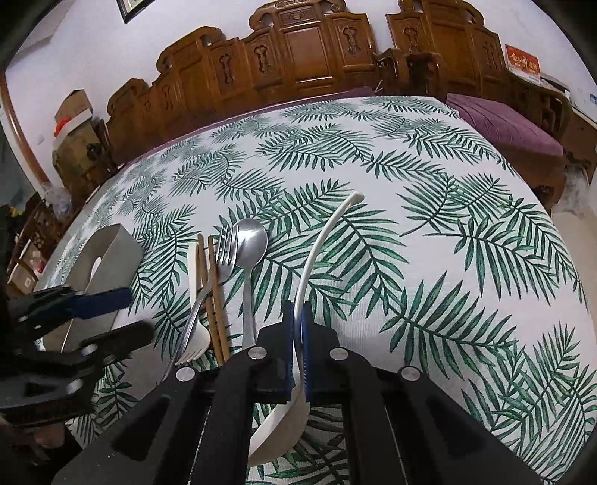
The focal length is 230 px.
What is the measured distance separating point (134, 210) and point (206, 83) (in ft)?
3.756

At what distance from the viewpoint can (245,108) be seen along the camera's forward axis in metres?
1.104

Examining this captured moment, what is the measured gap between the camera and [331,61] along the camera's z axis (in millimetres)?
864

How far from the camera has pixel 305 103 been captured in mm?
928

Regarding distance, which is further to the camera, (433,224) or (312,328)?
(433,224)

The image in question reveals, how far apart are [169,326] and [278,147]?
0.322 meters

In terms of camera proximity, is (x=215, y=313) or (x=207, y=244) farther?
(x=207, y=244)

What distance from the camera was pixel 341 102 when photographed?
48.7cm

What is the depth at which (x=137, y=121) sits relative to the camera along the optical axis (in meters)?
1.228

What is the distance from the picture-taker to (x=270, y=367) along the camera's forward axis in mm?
74

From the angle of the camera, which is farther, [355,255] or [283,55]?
[283,55]

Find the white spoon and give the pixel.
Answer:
(307,268)

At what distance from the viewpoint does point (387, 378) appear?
7.0 centimetres

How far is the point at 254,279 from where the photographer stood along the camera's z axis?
0.198 metres

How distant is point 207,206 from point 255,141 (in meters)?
0.204

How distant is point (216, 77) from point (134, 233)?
3.989ft

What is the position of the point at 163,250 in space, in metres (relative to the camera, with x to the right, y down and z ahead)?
(-0.173, -0.002, 0.263)

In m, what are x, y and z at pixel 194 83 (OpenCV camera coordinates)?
(-0.632, -1.038, 1.031)
